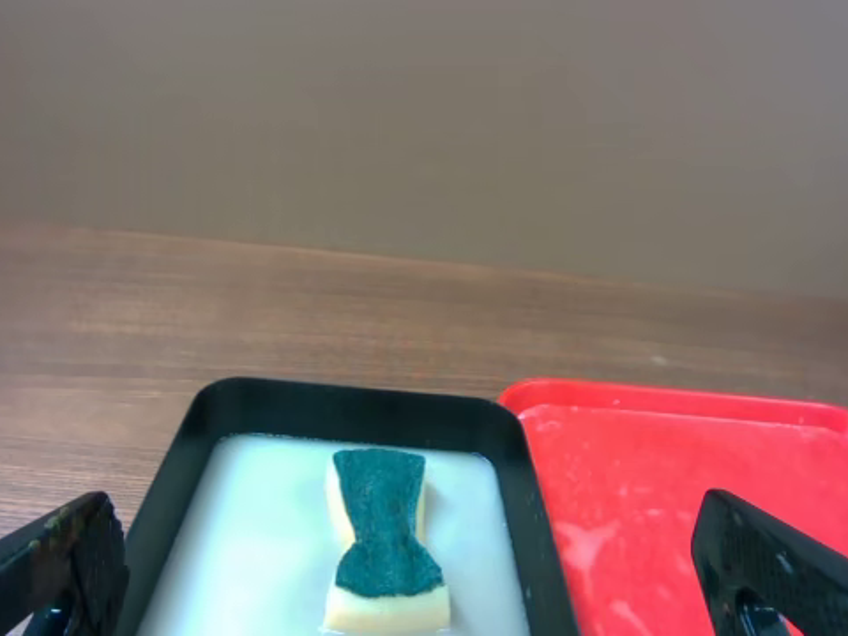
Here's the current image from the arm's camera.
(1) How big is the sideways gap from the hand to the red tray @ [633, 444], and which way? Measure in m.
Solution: 0.151 metres to the right
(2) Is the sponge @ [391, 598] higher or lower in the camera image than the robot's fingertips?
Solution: lower
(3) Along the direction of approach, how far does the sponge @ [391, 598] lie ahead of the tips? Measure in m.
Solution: 0.093 metres
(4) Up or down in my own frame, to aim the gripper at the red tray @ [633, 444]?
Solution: down
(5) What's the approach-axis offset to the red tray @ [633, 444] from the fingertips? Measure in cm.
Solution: 23.8 centimetres
